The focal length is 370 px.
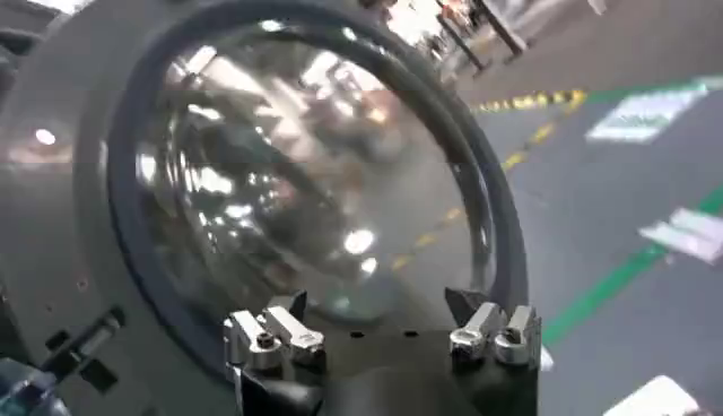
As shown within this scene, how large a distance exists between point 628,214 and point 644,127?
0.393 metres

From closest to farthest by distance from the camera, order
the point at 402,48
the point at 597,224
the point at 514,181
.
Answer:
the point at 402,48 < the point at 597,224 < the point at 514,181

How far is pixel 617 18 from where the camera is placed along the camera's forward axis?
2.087 meters

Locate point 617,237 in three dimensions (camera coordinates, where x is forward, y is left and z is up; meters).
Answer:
(0.846, -0.582, -0.057)

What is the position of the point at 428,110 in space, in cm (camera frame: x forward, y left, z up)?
(50.7, -9.0, 13.9)

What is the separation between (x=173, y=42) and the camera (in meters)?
0.322

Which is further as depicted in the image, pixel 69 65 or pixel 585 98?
pixel 585 98

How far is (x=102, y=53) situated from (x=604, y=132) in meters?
1.399

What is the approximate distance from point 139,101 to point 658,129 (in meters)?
1.246

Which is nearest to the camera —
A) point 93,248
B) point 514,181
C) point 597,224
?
point 93,248

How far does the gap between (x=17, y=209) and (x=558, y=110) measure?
195.3cm

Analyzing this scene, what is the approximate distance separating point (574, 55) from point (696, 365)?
85.05 inches

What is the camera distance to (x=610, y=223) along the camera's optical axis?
2.943 ft

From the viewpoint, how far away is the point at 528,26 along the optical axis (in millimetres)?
4009

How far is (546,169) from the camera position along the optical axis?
1392 millimetres

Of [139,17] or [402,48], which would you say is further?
[402,48]

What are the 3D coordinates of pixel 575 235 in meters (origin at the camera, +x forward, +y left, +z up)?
(0.971, -0.558, -0.060)

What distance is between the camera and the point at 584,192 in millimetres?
1083

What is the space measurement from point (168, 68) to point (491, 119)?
264.2cm

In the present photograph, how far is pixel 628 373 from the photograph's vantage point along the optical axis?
603mm

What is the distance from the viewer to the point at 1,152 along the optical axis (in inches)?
9.14

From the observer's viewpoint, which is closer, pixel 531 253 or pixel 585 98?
pixel 531 253

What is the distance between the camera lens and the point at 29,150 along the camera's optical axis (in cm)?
23.9
